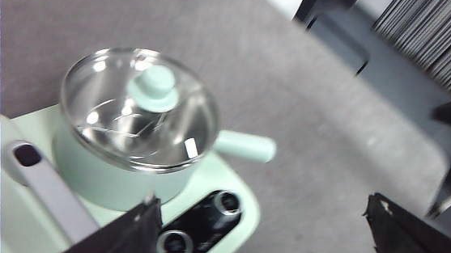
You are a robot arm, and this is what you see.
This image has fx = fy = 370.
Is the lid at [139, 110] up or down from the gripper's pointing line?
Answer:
You'd move down.
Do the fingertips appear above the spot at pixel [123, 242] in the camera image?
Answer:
Yes.
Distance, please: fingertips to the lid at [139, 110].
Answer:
269 millimeters away.
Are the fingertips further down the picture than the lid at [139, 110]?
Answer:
Yes.
